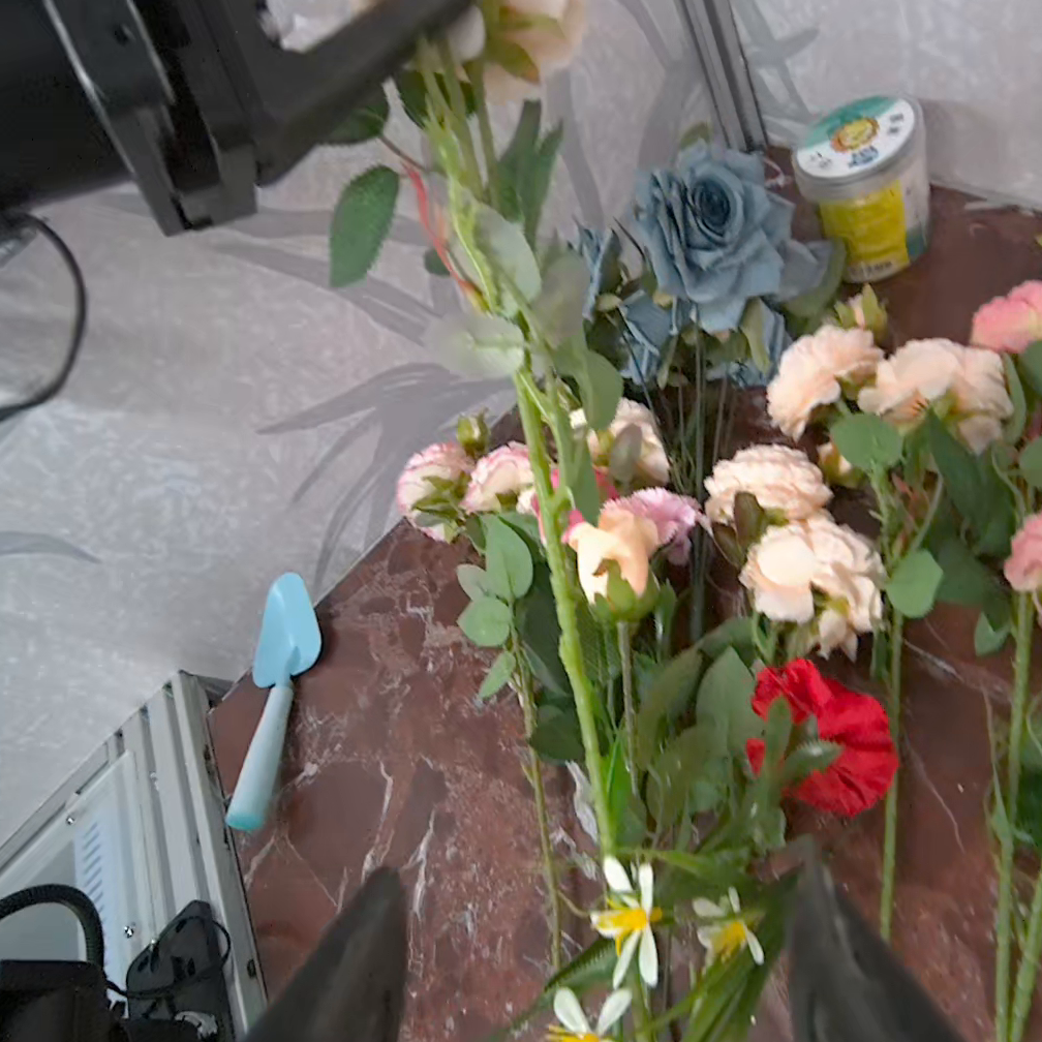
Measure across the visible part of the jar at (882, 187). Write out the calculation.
Actual span ≈ 8.2 cm
Edge pixels: (802, 194), (928, 184)
Apparent span = √((928 - 802)² + (194 - 184)²) = 126 px
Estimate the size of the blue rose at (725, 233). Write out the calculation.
Actual span ≈ 9.6 cm
Edge pixels: (682, 153), (759, 297)
Apparent span = √((759 - 682)² + (297 - 153)²) = 163 px
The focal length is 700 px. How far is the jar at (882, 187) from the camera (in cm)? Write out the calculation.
Distance = focal length · actual span / apparent span = 700 · 8.2 / 126 = 45.6 cm
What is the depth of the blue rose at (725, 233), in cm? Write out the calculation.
Distance = focal length · actual span / apparent span = 700 · 9.6 / 163 = 41.2 cm
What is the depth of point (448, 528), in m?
0.566
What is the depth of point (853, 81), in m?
0.563
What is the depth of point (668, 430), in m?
0.492
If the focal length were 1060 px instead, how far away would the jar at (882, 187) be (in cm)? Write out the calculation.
Distance = focal length · actual span / apparent span = 1060 · 8.2 / 126 = 69.0 cm
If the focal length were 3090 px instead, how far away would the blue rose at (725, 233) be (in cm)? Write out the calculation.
Distance = focal length · actual span / apparent span = 3090 · 9.6 / 163 = 182.0 cm
